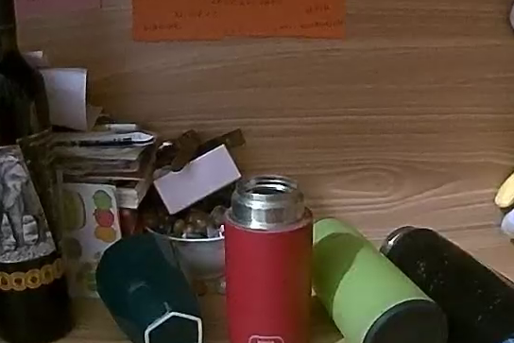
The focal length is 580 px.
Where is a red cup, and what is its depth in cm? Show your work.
Pixel: (268, 281)
Edge pixels: (225, 270), (311, 270)
Size in the image = 311 - 225 = 86 px
Physical size ≈ 5.8 cm
Depth = focal length * physical size / size in the image = 580 * 5.8 / 86 = 39.1 cm
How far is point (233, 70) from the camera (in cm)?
56.1
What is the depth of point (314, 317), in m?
0.464
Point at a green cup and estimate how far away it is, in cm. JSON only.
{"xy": [375, 304], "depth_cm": 36.9}
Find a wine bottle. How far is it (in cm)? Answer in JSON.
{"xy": [11, 167], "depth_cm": 37.5}
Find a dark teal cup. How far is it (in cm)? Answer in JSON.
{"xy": [150, 295], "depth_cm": 39.8}
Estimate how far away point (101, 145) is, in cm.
46.7
